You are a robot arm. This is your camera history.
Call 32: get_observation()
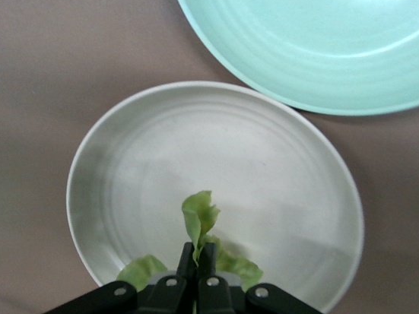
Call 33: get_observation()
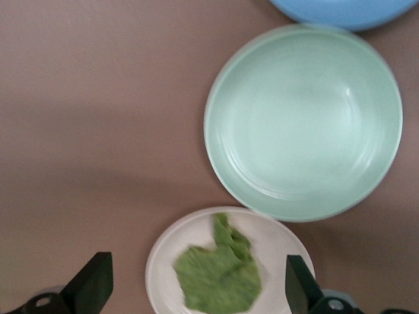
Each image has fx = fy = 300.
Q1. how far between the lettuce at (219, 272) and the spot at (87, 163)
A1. My estimate is 20.0 cm.

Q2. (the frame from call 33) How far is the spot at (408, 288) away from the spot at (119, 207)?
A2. Just about 36.3 cm.

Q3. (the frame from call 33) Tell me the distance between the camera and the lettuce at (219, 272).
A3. 34.5 cm.

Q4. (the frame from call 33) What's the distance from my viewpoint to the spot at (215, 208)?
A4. 33.0 cm from the camera.

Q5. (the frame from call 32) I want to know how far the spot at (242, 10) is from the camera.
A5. Estimated at 15.8 cm.

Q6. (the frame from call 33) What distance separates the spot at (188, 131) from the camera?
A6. Estimated at 32.9 cm.

